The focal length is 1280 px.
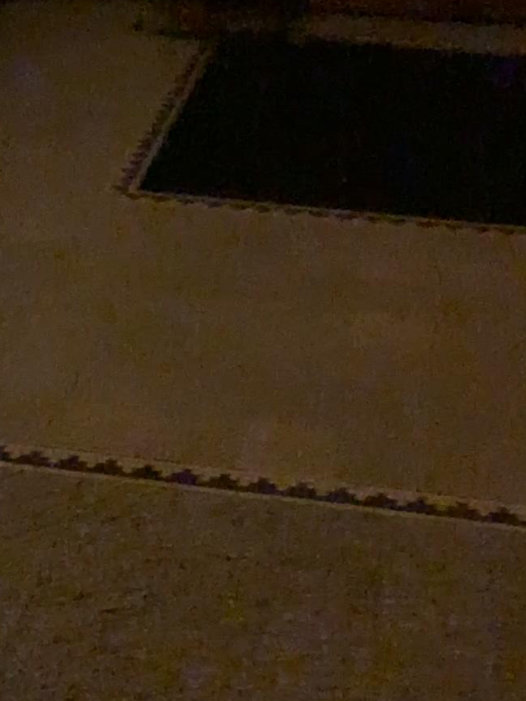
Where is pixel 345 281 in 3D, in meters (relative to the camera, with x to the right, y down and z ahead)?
(0.22, -0.18, 3.48)

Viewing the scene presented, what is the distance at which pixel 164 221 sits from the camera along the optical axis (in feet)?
12.3

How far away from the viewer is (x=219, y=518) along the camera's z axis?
8.05ft

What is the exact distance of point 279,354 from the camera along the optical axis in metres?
3.07

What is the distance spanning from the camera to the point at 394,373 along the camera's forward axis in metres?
3.03

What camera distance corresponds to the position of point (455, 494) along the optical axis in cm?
259

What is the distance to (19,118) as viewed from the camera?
4480mm

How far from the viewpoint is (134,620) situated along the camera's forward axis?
216cm

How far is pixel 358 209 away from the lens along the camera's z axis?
3.95m

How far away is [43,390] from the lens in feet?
9.30
